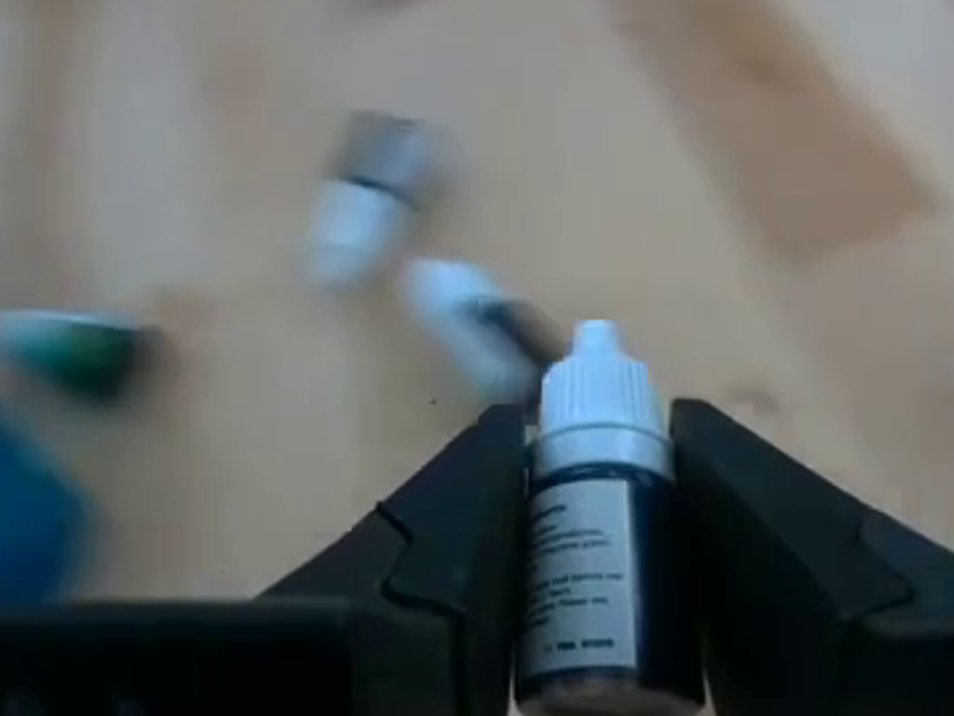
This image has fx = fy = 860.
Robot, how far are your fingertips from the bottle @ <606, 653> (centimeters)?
Approx. 3.6 centimeters
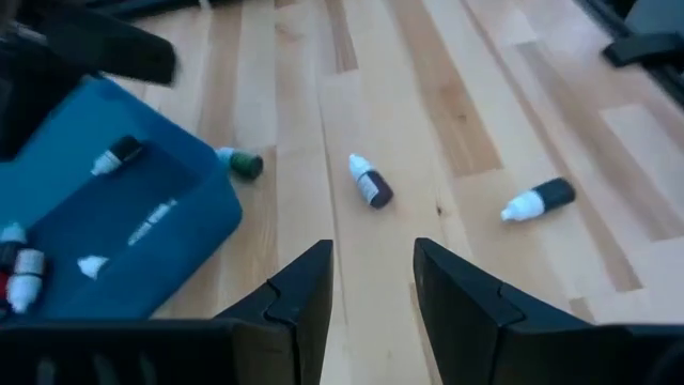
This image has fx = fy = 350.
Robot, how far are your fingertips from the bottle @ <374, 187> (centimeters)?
Approx. 14.1 centimeters
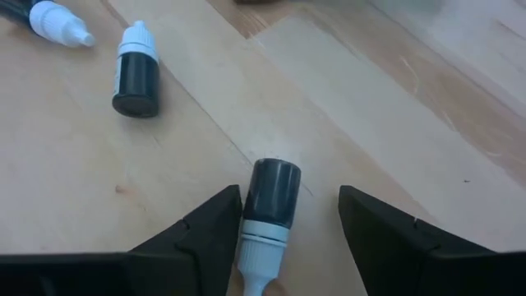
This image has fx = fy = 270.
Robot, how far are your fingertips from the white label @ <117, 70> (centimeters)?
Approx. 8.7 centimeters
